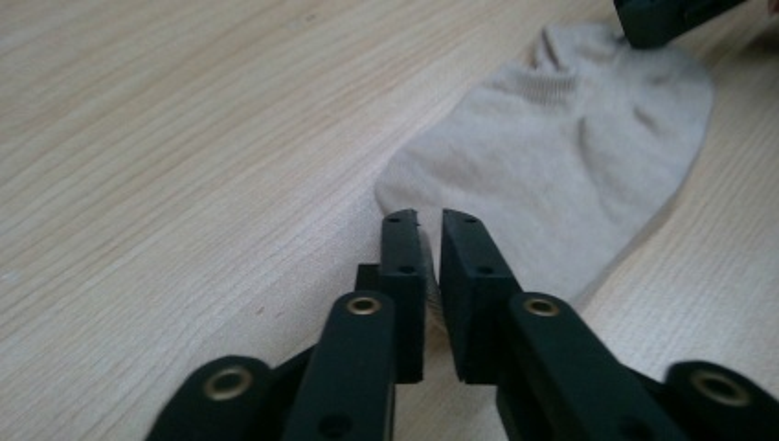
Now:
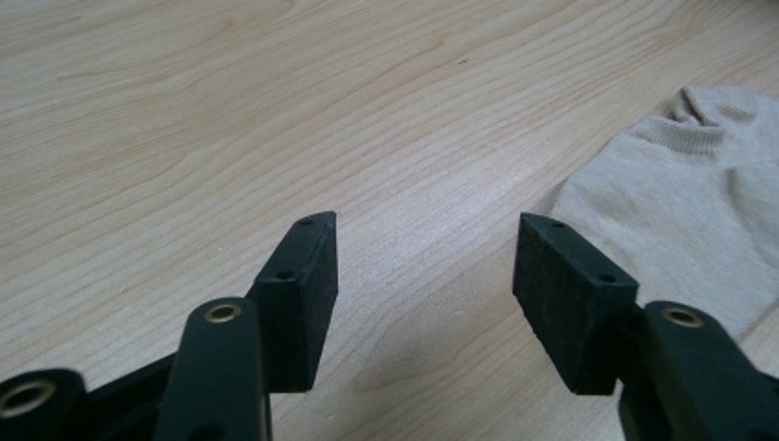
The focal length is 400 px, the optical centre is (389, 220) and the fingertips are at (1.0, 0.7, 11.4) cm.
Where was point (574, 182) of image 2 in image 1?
[408, 150]
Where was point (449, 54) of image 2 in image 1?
[295, 8]
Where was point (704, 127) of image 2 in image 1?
[556, 74]
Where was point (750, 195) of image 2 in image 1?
[597, 147]
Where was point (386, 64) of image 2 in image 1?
[223, 27]
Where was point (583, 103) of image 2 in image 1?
[442, 56]
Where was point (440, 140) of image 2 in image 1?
[278, 114]
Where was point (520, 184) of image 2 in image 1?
[363, 158]
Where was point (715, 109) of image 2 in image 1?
[573, 51]
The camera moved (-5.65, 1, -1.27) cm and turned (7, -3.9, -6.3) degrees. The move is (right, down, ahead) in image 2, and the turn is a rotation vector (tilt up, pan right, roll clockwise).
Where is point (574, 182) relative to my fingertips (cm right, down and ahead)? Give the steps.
Match in image 1: (408, 150)
Lens distortion: small
Without the rotation = (408, 150) rotated by (-7, 3.9, 6.3) degrees = (440, 203)
Shift in x = 440 - 574 = -134 px
Pixels from centre = 440 - 389 = 51 px
Depth = (focal length * move right - pixels from centre * move ahead) / shift = (400 * (-5.65) - 51 * (-1.27)) / (-134) = (-2260 - (-64.77)) / (-134) = -2195.23 / (-134) = 16.4 cm
Right of the camera = (x - centre x) * depth / focal length = (574 - 389) * 16.4 / 400 = 7.6 cm
Down from the camera = (y - centre y) * depth / focal length = (182 - 220) * 16.4 / 400 = -1.6 cm
Offset = (right, down, depth) - fingertips = (7.6, -1.6, 16.4) - (1.0, 0.7, 11.4) = (6.6, -2.3, 5.0) cm
Is that point where the fingertips would close? no
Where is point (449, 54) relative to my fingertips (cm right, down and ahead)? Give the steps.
Match in image 1: (295, 8)
Lens distortion: small
Without the rotation = (295, 8) rotated by (-7, 3.9, 6.3) degrees = (347, 62)
Shift in x = 347 - 449 = -102 px
Pixels from centre = 347 - 389 = -42 px
Depth = (focal length * move right - pixels from centre * move ahead) / shift = (400 * (-5.65) - (-42) * (-1.27)) / (-102) = (-2260 - 53.34) / (-102) = -2313.34 / (-102) = 22.7 cm
Right of the camera = (x - centre x) * depth / focal length = (449 - 389) * 22.7 / 400 = 3.4 cm
Down from the camera = (y - centre y) * depth / focal length = (54 - 220) * 22.7 / 400 = -9.4 cm
Offset = (right, down, depth) - fingertips = (3.4, -9.4, 22.7) - (1.0, 0.7, 11.4) = (2.4, -10.1, 11.3) cm
Is that point where the fingertips would close? no
